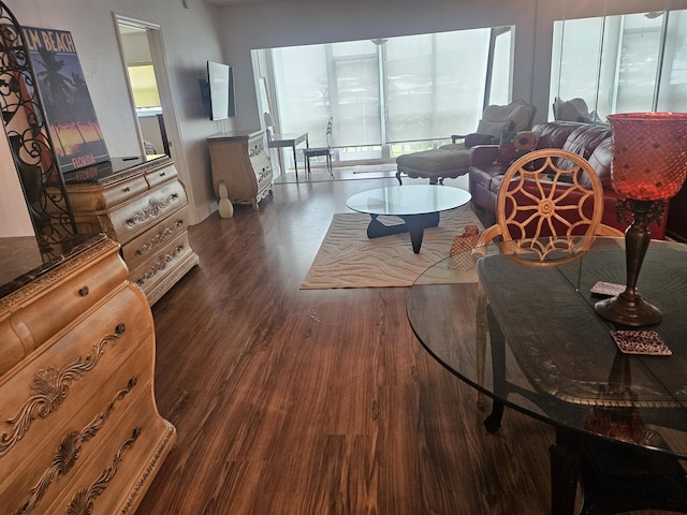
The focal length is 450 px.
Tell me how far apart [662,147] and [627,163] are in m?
0.08

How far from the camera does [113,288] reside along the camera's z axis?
147 centimetres

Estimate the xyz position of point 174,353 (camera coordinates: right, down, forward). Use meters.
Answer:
(-0.92, 0.52, 2.47)

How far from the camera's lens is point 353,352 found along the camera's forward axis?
7.67 ft

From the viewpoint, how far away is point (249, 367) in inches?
89.9

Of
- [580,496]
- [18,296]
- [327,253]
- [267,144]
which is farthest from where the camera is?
[267,144]

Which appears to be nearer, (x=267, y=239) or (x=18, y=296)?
(x=18, y=296)

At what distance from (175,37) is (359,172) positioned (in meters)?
3.76

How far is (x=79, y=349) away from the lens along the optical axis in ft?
4.15

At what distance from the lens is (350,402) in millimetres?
1955

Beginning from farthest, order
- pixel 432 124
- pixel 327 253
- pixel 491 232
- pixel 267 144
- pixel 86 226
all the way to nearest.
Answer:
1. pixel 432 124
2. pixel 267 144
3. pixel 327 253
4. pixel 86 226
5. pixel 491 232

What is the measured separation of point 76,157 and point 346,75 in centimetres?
611

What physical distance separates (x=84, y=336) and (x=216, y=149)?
176 inches

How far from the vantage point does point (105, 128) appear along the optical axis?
141 inches

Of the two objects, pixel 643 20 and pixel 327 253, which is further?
pixel 643 20

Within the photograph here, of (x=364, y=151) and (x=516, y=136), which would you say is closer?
(x=516, y=136)

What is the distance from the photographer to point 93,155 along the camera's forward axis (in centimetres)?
330

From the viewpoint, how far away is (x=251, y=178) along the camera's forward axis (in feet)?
17.9

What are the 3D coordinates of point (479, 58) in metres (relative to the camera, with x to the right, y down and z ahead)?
(2.37, -3.48, 7.91)

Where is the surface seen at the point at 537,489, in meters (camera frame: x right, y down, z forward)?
(0.62, 0.75, 1.46)

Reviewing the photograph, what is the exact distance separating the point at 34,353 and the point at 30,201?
171 cm

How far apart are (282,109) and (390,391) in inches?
293

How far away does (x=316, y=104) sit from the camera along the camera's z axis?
27.8 ft
